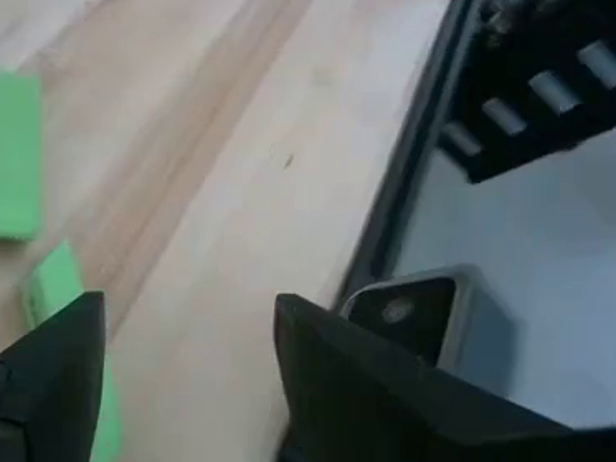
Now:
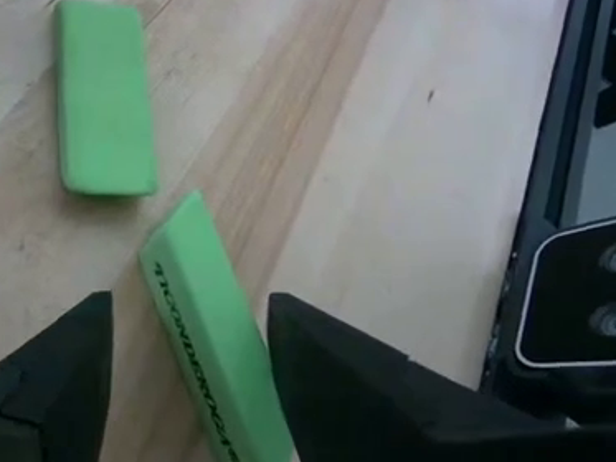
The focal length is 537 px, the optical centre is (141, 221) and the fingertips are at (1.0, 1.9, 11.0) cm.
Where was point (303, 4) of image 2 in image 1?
[188, 78]
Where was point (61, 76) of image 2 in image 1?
out of view
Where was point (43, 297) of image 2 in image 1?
out of view
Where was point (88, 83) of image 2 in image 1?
out of view
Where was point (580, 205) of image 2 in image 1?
[401, 258]
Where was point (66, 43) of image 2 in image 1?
out of view
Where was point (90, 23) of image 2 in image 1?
out of view
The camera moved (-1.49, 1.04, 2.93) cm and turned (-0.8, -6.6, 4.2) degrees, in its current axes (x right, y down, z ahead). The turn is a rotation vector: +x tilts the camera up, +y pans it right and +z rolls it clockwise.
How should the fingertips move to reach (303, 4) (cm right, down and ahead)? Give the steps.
Match in image 1: (188, 78)
Lens distortion: small
With the camera's turn undone = (188, 78) rotated by (0.8, 6.6, -4.2) degrees = (240, 62)
Parallax in x = 240 − 303 = -63 px
Pixels from centre = 240 − 141 = 99 px
Depth = (focal length × move right − pixels from centre × move ahead) ÷ parallax = (537 × (-1.49) − 99 × 2.93) ÷ (-63) = (-800.13 − 290.07) ÷ (-63) = -1090.2 ÷ (-63) = 17.3 cm
Right of the camera = (x − centre x) × depth ÷ focal length = (303 − 141) × 17.3 ÷ 537 = 5.2 cm
Down from the camera = (y − centre y) × depth ÷ focal length = (4 − 221) × 17.3 ÷ 537 = -7.0 cm
Offset = (right, down, depth) − fingertips = (5.2, -7.0, 17.3) − (1.0, 1.9, 11.0) = (4.2, -8.9, 6.3) cm
Between the fingers? no
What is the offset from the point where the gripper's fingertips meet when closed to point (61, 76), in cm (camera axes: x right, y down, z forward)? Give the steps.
Match in image 1: out of view, so can't triangulate
Depth ≈ 12.6 cm
Right of the camera = (x − centre x) × depth ÷ focal length = (61 − 141) × 12.6 ÷ 537 = -1.9 cm
Down from the camera = (y − centre y) × depth ÷ focal length = (76 − 221) × 12.6 ÷ 537 = -3.4 cm
Offset = (right, down, depth) − fingertips = (-1.9, -3.4, 12.6) − (1.0, 1.9, 11.0) = (-2.9, -5.3, 1.6) cm
Between the fingers? no
